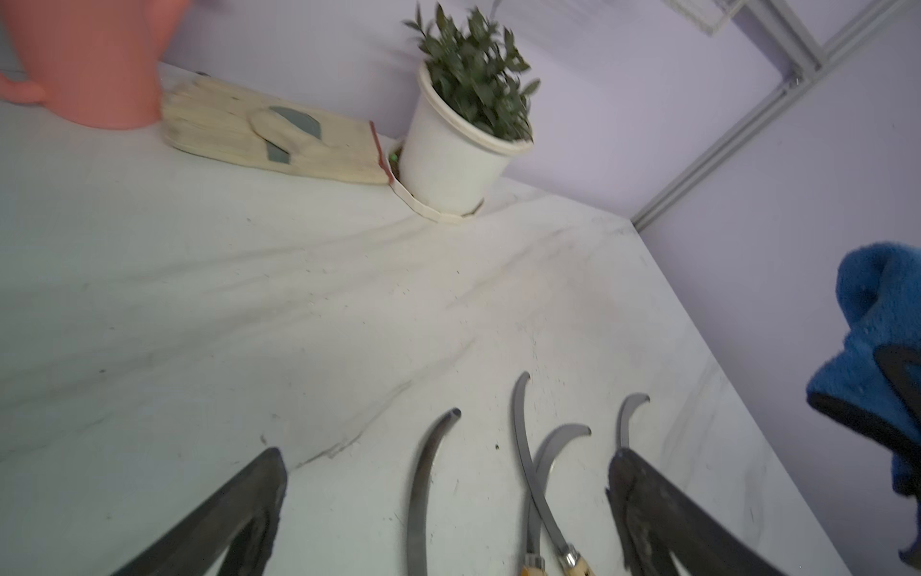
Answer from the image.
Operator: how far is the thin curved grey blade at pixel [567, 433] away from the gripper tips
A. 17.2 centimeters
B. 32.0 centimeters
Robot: B.
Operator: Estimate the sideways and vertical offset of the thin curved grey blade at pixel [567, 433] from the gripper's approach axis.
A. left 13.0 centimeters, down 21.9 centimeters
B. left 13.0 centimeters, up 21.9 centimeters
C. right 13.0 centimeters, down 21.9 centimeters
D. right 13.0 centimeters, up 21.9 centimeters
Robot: C.
